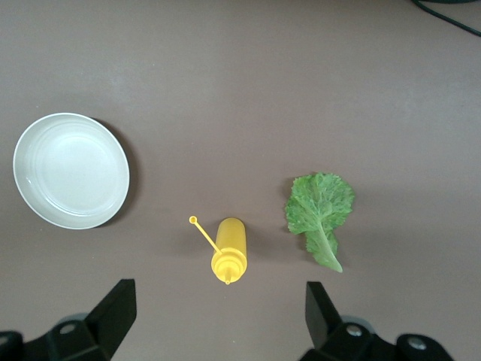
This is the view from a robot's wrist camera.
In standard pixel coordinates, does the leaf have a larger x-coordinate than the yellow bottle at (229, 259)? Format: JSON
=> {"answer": "yes"}
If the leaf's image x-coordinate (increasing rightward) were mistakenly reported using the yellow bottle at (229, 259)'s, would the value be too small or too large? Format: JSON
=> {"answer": "too small"}
